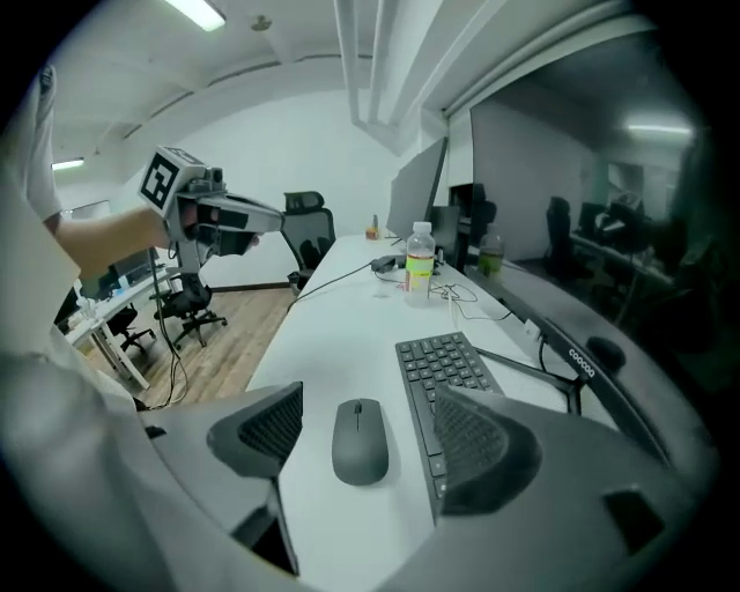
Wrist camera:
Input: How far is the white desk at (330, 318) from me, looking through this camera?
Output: ~412 mm
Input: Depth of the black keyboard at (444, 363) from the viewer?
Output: ~254 mm
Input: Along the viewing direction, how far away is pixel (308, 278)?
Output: ~983 mm
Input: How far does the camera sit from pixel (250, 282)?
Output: ~2181 mm
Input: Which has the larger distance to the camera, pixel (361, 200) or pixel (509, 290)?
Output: pixel (361, 200)
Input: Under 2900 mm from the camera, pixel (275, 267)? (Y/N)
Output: Y
